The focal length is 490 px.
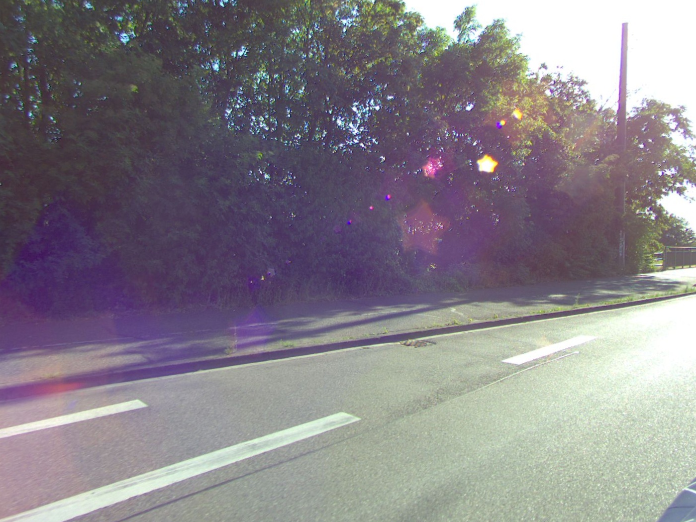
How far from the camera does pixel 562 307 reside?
11663 mm

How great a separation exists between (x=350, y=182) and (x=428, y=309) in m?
3.75

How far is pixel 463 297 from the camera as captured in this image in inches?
501

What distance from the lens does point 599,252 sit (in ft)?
71.6

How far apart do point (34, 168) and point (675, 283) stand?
20158 mm

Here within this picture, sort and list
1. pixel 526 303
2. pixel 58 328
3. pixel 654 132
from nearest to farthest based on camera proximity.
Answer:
1. pixel 58 328
2. pixel 526 303
3. pixel 654 132

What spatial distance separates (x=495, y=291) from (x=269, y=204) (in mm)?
7438

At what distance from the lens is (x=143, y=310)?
905 centimetres

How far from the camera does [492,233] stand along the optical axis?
1917cm

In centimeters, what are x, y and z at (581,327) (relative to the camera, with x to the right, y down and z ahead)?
(425, 116, 955)

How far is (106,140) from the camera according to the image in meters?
8.09

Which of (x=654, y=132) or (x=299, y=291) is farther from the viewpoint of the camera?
(x=654, y=132)

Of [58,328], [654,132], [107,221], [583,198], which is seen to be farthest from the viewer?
[654,132]

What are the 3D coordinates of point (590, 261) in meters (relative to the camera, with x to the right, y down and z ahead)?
(9.83, -0.02, 21.17)

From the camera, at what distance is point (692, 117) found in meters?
28.0

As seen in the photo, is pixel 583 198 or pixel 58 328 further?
pixel 583 198

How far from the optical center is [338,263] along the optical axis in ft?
40.7

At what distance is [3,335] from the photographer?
6.65 meters

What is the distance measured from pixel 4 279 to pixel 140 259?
2.24 meters

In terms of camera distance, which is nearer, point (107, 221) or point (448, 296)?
point (107, 221)

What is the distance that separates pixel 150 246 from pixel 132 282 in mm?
816

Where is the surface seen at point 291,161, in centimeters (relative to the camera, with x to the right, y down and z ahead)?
(-133, -222, 1134)

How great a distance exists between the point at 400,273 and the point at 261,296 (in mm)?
5013
